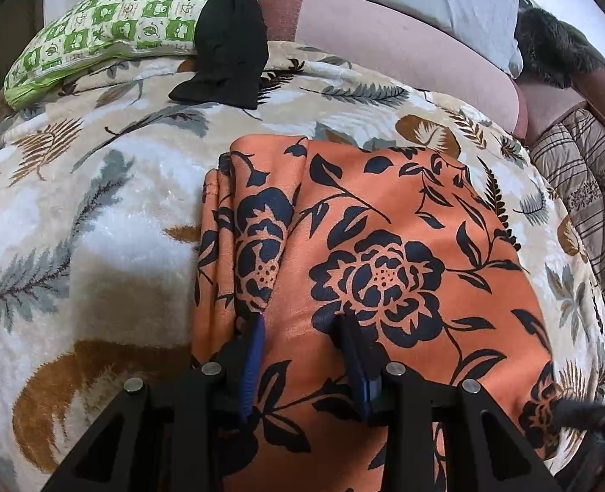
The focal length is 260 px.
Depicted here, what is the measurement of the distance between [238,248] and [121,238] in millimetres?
77

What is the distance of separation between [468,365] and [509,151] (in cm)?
65.3

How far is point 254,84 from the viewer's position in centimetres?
30.0

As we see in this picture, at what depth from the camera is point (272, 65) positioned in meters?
0.345

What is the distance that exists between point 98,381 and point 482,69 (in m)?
0.852

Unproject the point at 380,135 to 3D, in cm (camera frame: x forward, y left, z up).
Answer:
(31.4, -10.5, 14.7)

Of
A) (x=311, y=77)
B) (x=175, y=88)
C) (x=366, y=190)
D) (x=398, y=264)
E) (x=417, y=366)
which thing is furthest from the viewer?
(x=311, y=77)

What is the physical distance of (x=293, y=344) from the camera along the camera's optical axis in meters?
0.101

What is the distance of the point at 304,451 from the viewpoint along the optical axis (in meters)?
0.075

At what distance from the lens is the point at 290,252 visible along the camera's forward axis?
121 millimetres

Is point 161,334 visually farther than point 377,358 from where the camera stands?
Yes

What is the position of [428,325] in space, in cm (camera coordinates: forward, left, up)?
(11.4, -6.2, -3.9)

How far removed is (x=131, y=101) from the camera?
25.4 centimetres

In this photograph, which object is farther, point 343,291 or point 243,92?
point 243,92

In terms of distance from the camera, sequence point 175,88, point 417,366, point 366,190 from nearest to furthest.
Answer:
point 417,366 < point 366,190 < point 175,88

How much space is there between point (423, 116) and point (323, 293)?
435 millimetres

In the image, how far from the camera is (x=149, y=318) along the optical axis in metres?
0.120

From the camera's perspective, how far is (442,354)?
10.4 centimetres

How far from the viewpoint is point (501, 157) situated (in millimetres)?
434

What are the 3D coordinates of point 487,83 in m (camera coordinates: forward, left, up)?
(0.443, -0.479, 0.425)

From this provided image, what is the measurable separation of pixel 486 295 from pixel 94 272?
0.746ft

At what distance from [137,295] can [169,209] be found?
0.065m

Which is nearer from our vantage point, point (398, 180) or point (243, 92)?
point (398, 180)
